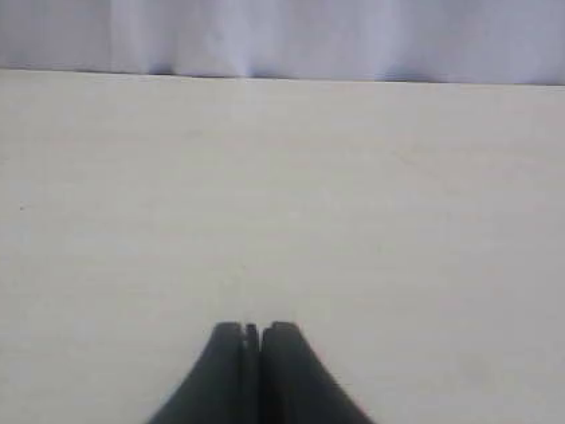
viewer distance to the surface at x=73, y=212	46.6 cm
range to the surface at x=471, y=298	40.9 cm
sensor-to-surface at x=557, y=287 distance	42.2 cm
